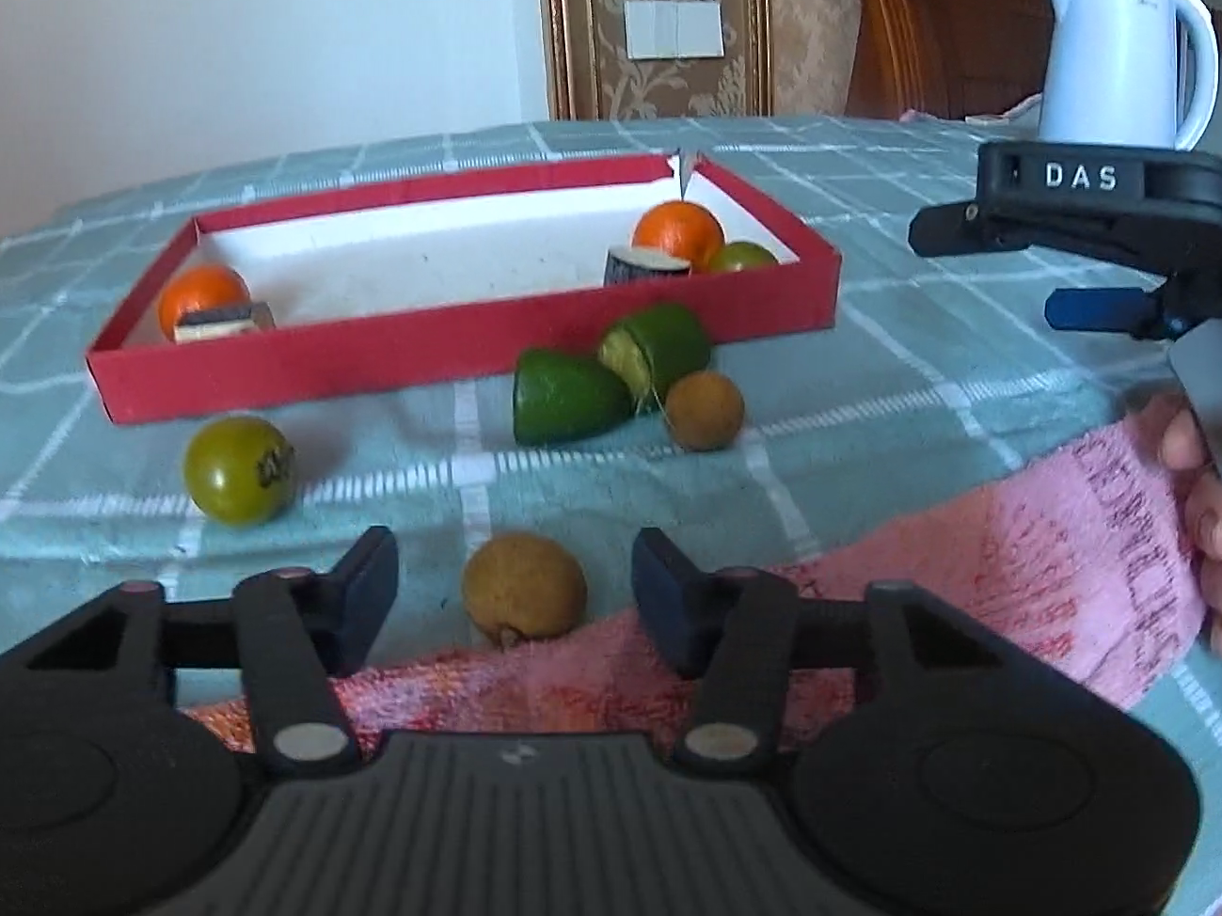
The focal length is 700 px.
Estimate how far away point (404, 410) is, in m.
0.252
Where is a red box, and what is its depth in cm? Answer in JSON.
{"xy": [392, 286], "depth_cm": 34.7}
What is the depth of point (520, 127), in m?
0.724
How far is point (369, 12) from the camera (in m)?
0.862
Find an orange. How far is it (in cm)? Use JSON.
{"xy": [679, 227], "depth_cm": 30.0}
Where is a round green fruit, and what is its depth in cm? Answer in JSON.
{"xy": [241, 460], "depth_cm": 18.7}
